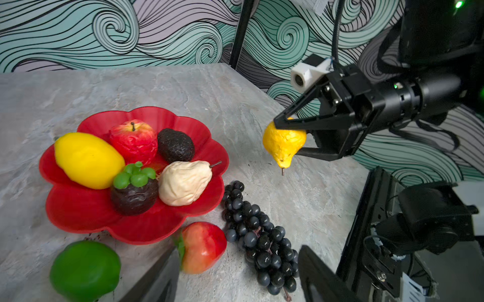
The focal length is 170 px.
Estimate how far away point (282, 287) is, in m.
0.23
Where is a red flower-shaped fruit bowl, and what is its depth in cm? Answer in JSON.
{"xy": [78, 209], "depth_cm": 21.0}
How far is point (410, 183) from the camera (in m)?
0.55
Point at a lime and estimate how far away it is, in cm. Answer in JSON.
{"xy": [85, 269], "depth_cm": 16.8}
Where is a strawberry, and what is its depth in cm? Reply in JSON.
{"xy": [203, 245], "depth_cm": 21.2}
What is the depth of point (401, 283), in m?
0.30
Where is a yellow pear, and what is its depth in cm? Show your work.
Pixel: (284, 146)
Opposite edges: (264, 133), (295, 153)
Size in the image = sqrt((295 - 264)^2 + (153 - 133)^2) = 37 px
Physical size: about 4.6 cm
Distance from the camera = focal length * physical size / size in the image = 170 * 4.6 / 37 = 21.1 cm
